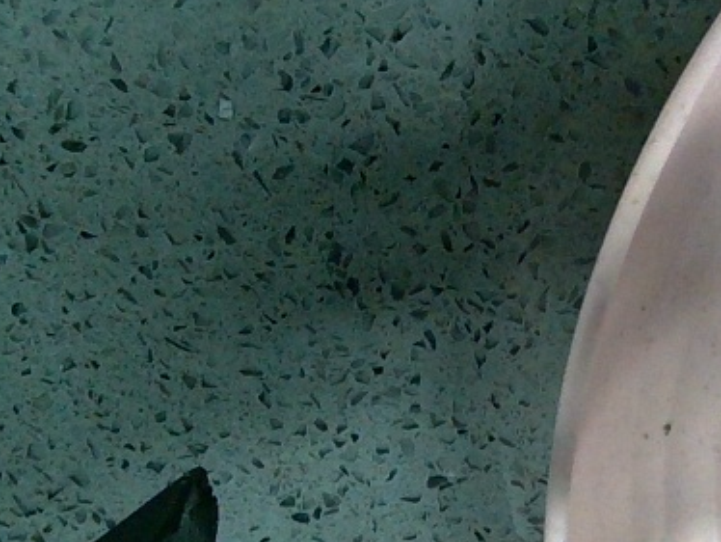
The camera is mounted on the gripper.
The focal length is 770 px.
Operator: How far away from the viewer does the surface at x=587, y=222 sit, in millimeters? Just the number.
Robot: 110
Operator: distance from the surface at x=162, y=309 to the surface at x=587, y=222, in millimeters? Just the number.
Robot: 64
Operator: Quick check: how far is the surface at x=529, y=527 from the surface at x=330, y=467, in millimeters? Just the number.
Robot: 33
Operator: Need depth of the surface at x=259, y=107 from the camera. Give it in millimeters. Just the number.
Robot: 114
Operator: How far apart, point to point, are the surface at x=334, y=137 and the surface at x=259, y=107, in millimeters? Just the number.
Robot: 11
Operator: How far away does the surface at x=330, y=467 sit from the point where this was shot, in millimeters? Just the number.
Robot: 119
